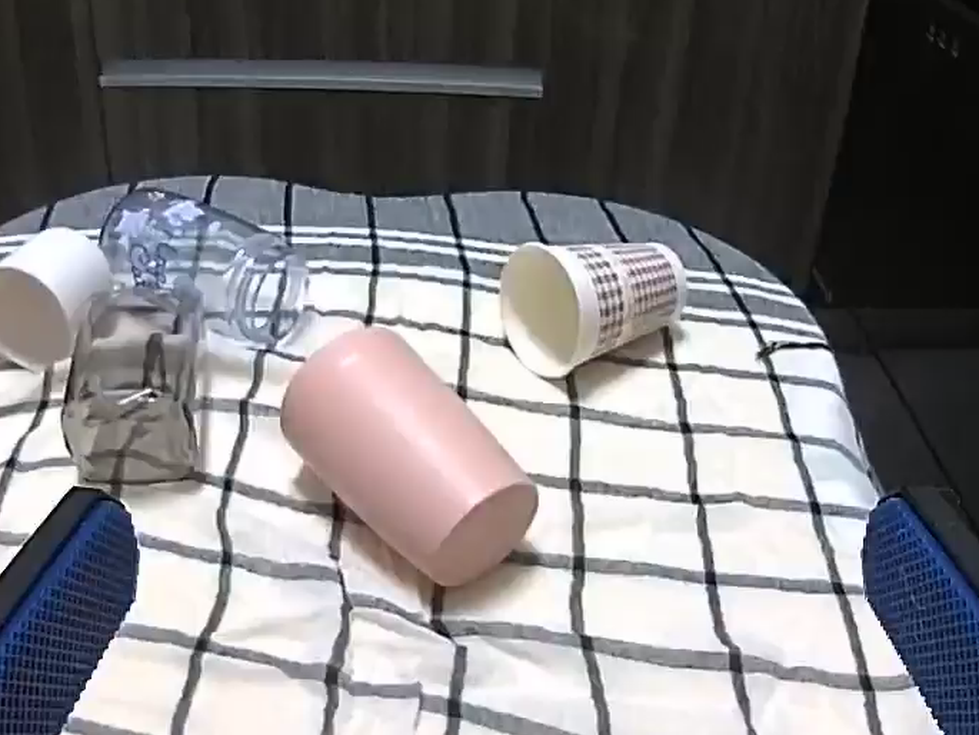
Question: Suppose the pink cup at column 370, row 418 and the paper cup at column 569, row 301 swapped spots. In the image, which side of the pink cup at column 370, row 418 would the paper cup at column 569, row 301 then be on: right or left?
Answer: left

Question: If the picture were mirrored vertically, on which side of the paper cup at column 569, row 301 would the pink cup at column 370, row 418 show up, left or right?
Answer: left

